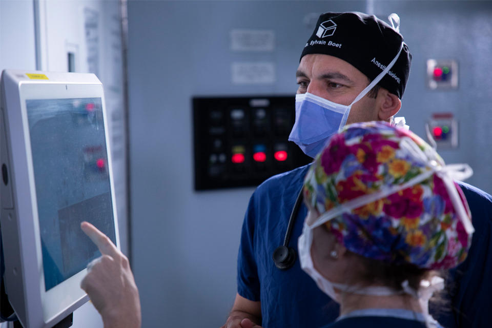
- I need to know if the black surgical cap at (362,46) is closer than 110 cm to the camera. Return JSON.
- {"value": false}
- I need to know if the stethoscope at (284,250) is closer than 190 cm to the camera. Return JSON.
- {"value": true}
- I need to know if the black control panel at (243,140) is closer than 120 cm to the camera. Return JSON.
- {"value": false}
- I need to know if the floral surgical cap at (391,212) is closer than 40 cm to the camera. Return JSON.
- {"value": false}
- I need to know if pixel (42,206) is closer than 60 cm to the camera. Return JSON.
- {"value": false}
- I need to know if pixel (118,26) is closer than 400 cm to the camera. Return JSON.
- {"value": true}
